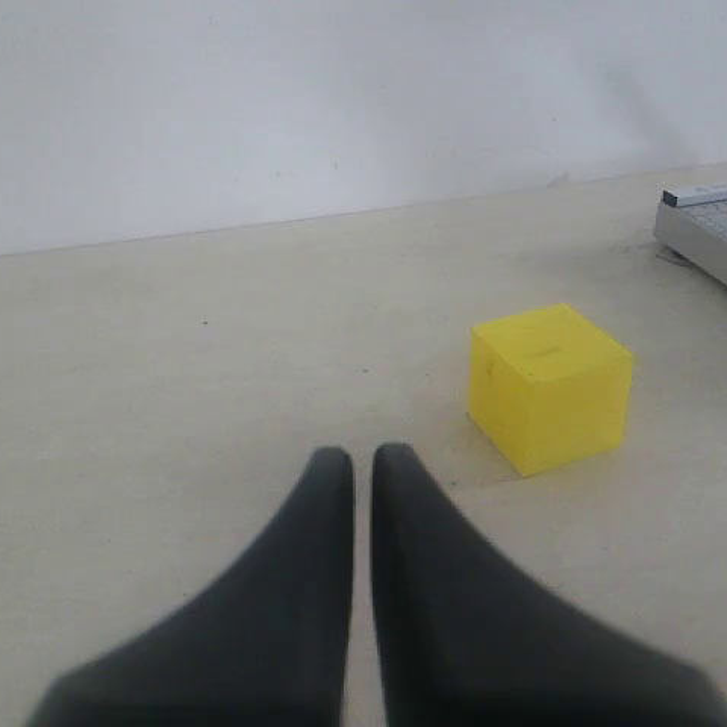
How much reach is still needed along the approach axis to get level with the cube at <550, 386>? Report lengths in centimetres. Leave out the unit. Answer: 22.4
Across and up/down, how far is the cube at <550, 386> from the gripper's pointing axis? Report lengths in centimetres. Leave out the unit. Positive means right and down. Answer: [10.0, 8.3]
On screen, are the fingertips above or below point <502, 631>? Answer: above
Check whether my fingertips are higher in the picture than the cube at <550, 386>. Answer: no
